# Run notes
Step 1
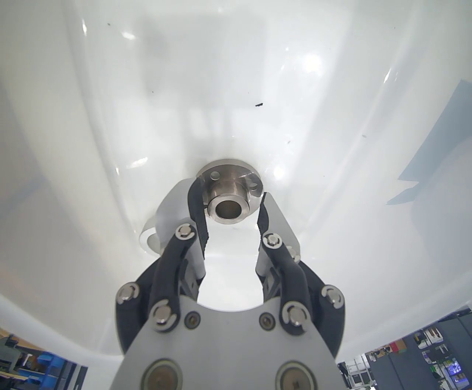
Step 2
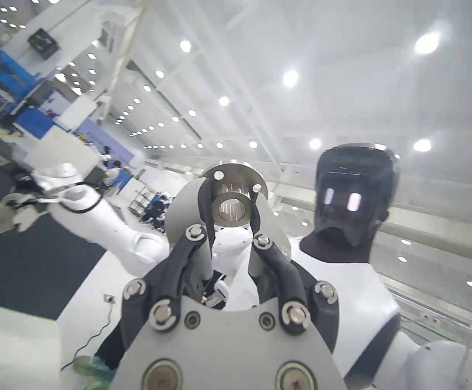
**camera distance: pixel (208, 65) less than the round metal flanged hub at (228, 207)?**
No

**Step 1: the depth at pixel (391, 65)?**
9.2cm

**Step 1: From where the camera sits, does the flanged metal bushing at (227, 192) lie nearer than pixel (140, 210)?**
Yes

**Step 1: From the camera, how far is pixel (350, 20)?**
8.0cm

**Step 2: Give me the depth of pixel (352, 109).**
377.9cm

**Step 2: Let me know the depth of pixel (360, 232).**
36.1cm

